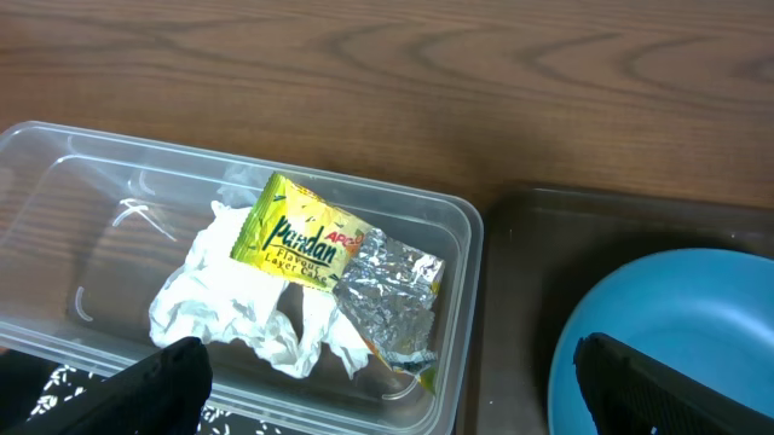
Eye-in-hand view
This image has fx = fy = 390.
**I'd like to know the width of the small yellow-green snack packet @ x=299, y=241. Report lengths in mm. No need to be exact. Tell me briefly.**
Maybe 63 millimetres.

**Checking: how far is the small yellow-green snack packet @ x=299, y=241 from my camera right now, in mm? No need to be exact. Tell me briefly.**
About 241 millimetres.

